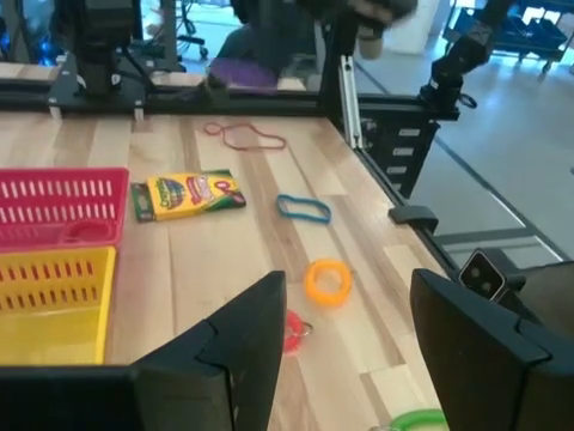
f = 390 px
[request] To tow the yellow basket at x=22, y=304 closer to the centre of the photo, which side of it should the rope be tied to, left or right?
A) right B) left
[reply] A
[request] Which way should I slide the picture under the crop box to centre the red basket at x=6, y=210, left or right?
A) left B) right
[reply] B
